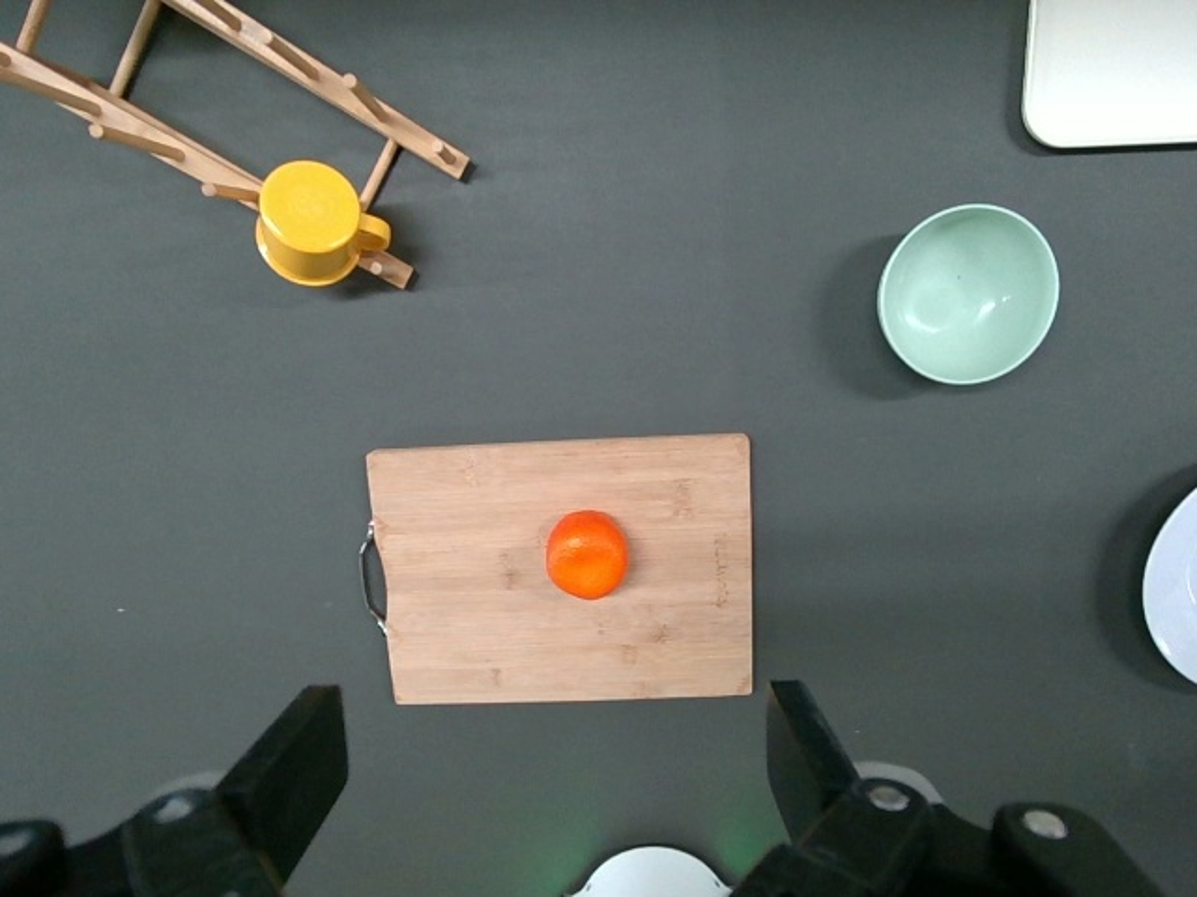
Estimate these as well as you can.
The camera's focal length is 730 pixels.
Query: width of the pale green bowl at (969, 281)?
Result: About 5.1 inches, judging by the image.
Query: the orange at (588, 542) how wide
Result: Roughly 2.5 inches.
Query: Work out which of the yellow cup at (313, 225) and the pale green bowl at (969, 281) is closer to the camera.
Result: The yellow cup is closer.
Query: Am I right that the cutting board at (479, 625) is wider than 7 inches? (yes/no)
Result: yes
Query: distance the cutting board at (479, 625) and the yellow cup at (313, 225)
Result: Straight line: 14.1 inches.
